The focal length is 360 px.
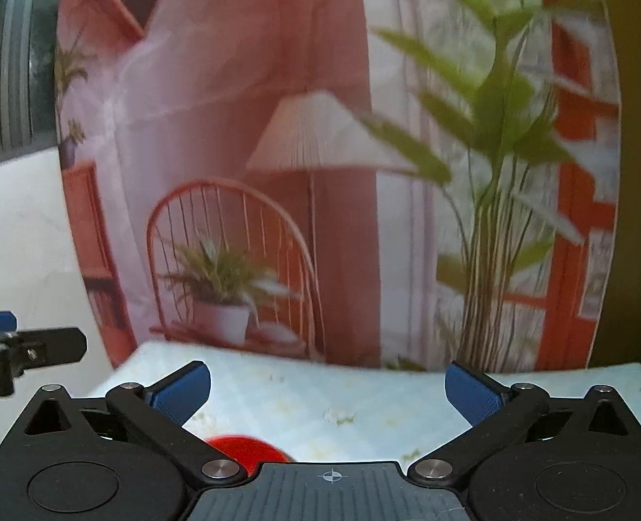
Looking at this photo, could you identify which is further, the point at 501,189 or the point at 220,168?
the point at 220,168

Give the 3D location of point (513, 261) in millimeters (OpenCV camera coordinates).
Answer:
(295, -1, 503)

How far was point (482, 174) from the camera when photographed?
48.3 centimetres

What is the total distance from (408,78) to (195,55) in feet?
1.293

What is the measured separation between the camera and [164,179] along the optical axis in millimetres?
683

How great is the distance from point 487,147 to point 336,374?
42.6cm

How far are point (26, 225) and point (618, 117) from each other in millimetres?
1427

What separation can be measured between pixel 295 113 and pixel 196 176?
233 mm

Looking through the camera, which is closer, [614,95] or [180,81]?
[614,95]

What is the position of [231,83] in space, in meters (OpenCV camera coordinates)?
(-0.155, -0.310, 0.570)

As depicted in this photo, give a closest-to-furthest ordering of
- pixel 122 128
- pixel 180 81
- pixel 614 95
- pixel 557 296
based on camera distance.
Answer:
pixel 614 95, pixel 557 296, pixel 180 81, pixel 122 128

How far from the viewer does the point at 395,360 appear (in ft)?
2.088

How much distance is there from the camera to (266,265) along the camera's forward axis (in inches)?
26.03

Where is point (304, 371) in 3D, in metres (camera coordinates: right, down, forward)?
(-0.028, 0.185, 0.591)

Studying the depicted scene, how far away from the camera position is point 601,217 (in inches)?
16.90

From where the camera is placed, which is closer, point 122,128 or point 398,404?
point 398,404

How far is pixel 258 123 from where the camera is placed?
57.8 cm

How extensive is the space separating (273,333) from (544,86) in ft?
2.127

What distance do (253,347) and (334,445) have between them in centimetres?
36.0

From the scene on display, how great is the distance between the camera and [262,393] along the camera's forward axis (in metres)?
0.535

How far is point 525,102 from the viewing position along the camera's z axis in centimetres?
42.5

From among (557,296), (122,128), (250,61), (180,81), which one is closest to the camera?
(557,296)

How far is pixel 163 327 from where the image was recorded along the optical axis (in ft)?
2.723
